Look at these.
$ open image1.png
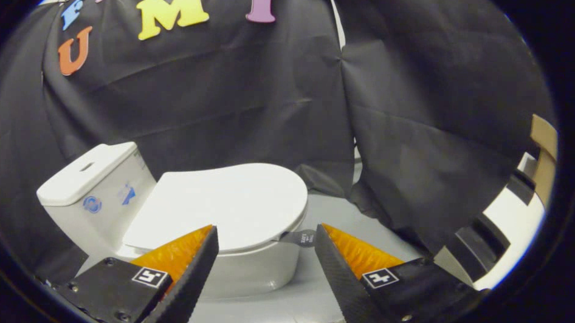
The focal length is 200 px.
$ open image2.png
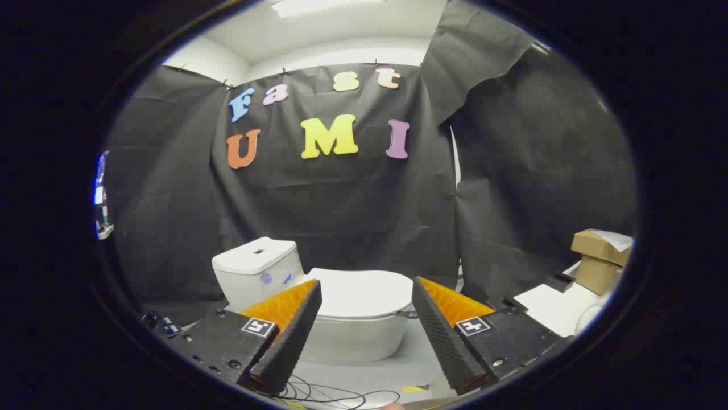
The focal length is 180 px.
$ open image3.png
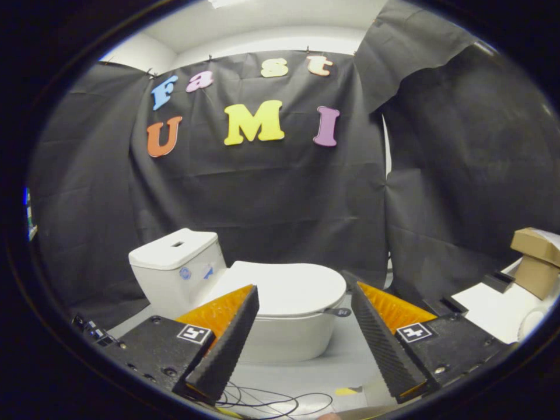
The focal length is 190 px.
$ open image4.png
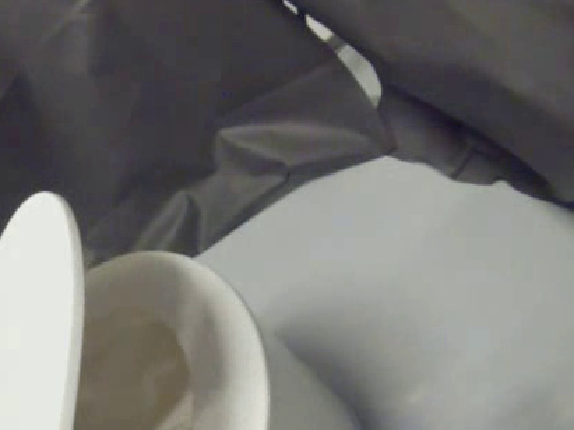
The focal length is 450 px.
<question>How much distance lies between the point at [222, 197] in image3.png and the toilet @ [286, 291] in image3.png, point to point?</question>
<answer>Just about 34.8in.</answer>
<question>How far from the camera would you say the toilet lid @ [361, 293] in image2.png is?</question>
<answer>Roughly 23.0in.</answer>
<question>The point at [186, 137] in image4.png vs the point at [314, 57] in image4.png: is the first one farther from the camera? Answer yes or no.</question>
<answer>Yes.</answer>
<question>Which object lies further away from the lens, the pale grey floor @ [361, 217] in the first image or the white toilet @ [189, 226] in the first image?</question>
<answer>It's the pale grey floor.</answer>
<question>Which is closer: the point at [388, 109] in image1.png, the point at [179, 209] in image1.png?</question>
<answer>The point at [179, 209] in image1.png is nearer.</answer>
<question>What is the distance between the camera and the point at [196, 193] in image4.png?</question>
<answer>40.5in.</answer>
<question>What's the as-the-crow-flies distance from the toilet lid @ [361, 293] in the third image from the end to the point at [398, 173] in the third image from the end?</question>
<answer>Just about 37.3in.</answer>
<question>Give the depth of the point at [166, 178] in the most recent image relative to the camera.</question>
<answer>It's about 39.4in away.</answer>
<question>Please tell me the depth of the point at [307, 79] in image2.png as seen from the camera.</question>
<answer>45.3in.</answer>
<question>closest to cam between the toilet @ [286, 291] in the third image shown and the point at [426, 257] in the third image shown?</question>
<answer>the toilet @ [286, 291] in the third image shown</answer>
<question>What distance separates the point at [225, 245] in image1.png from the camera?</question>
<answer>The point at [225, 245] in image1.png sits about 12.7in away.</answer>
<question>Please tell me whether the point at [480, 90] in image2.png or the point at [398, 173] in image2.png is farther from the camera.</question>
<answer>The point at [398, 173] in image2.png sits farther back.</answer>
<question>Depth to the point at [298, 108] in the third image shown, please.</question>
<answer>I'd say 43.3in.</answer>
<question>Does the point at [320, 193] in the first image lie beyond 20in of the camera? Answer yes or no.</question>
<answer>Yes.</answer>
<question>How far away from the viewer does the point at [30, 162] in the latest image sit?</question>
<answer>32.6in or so.</answer>
